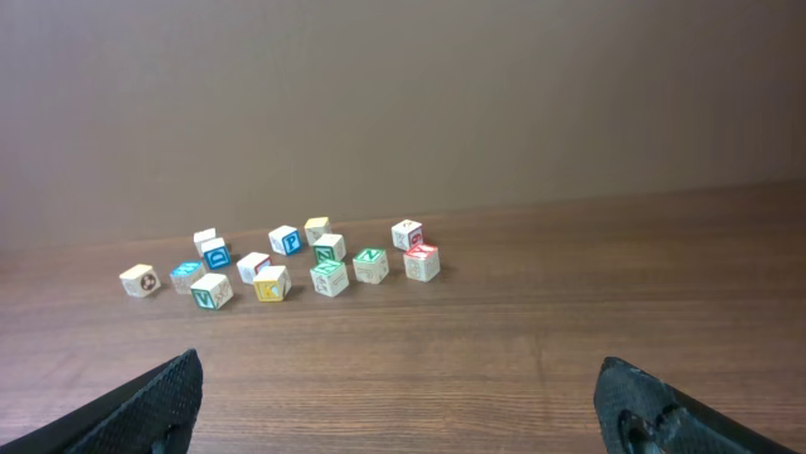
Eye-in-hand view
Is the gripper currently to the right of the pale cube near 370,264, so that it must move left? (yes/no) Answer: Yes
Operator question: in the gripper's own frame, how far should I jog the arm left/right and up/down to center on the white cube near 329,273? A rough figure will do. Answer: 8 cm left / 17 cm down
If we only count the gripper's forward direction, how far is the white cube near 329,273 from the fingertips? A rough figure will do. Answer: 32 cm
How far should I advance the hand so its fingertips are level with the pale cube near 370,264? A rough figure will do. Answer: 33 cm
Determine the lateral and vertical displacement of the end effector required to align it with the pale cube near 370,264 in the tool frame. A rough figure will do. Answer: 3 cm left / 16 cm down
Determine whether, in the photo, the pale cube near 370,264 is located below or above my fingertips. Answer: Above
